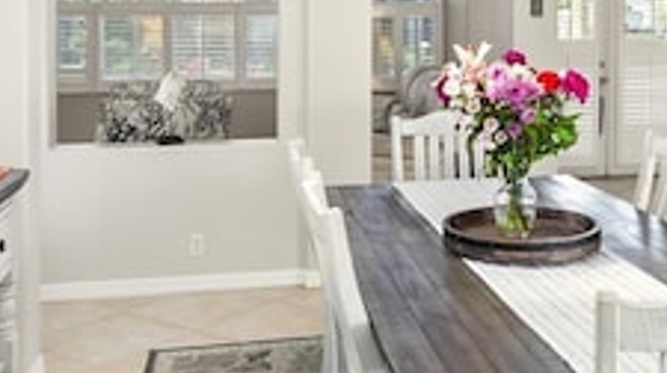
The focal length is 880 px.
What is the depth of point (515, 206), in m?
2.340
